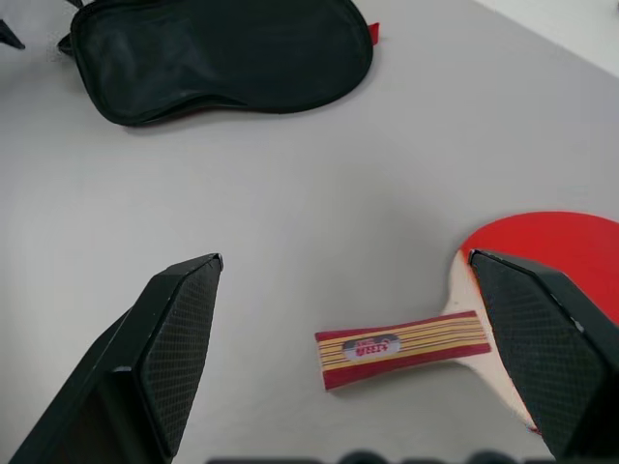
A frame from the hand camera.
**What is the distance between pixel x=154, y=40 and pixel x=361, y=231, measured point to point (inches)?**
10.9 in

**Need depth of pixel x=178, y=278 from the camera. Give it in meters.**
0.078 m

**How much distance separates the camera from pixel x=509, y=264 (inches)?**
3.4 in

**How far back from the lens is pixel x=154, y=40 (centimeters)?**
35.9 cm

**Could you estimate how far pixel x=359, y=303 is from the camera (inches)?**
8.8 in

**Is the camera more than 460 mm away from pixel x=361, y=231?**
no

